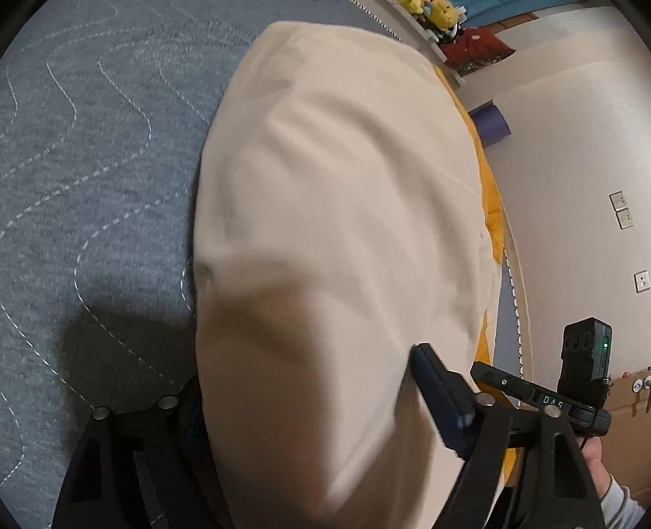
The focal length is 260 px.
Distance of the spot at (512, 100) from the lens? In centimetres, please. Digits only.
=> 92.6
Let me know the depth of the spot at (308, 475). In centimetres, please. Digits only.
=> 6.6
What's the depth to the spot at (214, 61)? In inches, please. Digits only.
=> 6.1
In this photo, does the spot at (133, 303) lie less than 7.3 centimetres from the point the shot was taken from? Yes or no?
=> No
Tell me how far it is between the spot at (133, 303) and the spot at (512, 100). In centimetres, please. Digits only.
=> 165.6
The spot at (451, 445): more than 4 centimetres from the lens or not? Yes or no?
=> Yes
